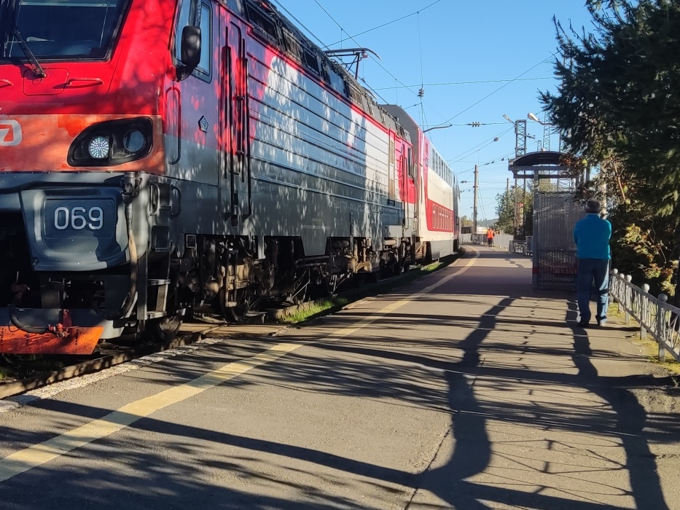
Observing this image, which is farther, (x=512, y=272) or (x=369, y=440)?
(x=512, y=272)

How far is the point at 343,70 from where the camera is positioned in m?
15.1

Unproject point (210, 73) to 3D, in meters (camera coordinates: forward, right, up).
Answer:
(7.53, -1.13, 1.59)

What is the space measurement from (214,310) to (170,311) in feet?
7.79

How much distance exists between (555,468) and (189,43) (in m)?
3.82

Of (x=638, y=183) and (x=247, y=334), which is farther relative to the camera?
(x=638, y=183)

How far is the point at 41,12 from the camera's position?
6.24 meters

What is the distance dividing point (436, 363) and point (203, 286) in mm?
2410

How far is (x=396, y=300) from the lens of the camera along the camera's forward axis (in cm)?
1586

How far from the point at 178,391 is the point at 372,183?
10.3m

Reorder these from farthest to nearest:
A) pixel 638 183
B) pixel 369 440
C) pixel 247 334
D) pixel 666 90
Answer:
pixel 638 183 > pixel 247 334 > pixel 666 90 > pixel 369 440

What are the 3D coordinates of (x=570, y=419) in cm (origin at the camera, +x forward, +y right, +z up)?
(658, 159, -115)

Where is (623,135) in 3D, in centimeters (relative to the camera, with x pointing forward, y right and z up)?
(1027, 311, 134)

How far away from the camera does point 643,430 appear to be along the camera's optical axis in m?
6.39

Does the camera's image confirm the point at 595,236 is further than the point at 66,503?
Yes

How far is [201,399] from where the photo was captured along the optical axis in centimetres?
629

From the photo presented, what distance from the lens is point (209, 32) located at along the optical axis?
750cm

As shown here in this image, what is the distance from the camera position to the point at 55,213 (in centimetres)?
583

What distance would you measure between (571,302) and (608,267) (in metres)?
4.84

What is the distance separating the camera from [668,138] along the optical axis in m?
9.51

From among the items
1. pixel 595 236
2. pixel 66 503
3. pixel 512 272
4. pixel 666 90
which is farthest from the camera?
pixel 512 272

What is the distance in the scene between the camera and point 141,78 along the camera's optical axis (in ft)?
20.3

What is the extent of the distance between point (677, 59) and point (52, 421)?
5577 millimetres
